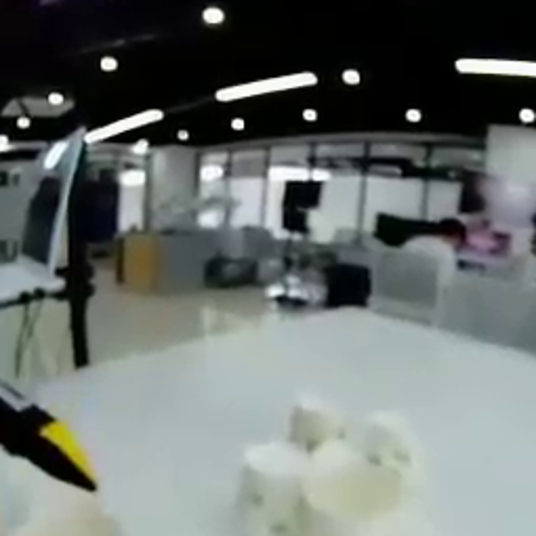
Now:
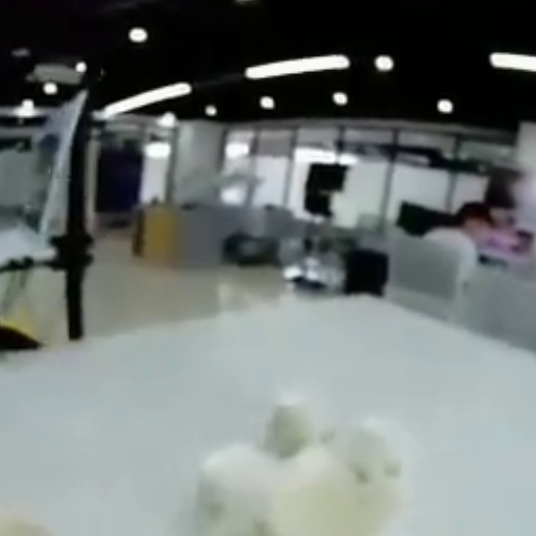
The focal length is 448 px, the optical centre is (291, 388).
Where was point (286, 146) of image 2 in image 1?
[260, 166]
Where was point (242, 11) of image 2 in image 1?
[214, 34]
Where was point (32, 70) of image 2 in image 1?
[7, 104]
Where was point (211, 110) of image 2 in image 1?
[183, 134]
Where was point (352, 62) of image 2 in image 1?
[320, 78]
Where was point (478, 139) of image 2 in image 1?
[448, 146]
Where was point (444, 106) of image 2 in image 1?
[412, 115]
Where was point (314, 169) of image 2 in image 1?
[289, 187]
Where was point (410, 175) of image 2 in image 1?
[384, 186]
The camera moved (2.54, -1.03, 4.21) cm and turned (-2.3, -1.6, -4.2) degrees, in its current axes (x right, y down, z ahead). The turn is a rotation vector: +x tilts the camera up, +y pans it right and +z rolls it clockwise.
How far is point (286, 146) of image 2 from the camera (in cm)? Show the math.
In image 1: (260, 166)
Lens distortion: too large to triangulate
Depth ≈ 531.4 cm
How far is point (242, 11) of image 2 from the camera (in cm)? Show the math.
In image 1: (214, 34)
Lens distortion: too large to triangulate
Depth ≈ 293.3 cm
